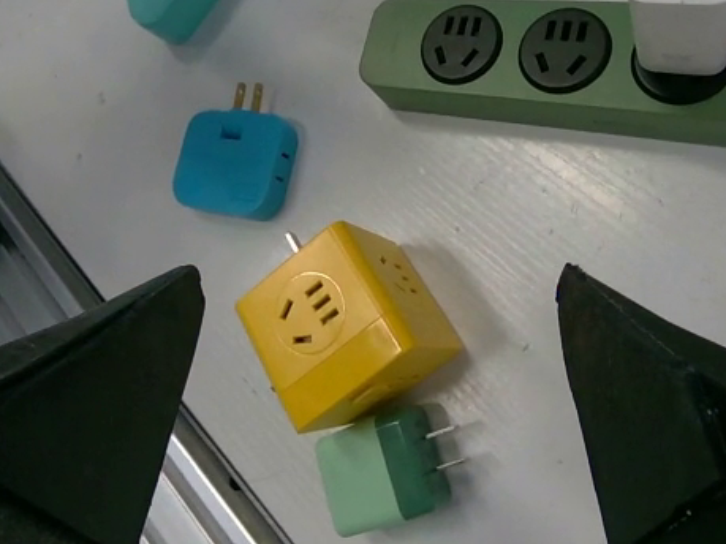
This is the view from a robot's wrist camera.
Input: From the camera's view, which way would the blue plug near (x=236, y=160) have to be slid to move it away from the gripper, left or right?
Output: left
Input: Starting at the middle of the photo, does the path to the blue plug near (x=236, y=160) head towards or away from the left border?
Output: towards
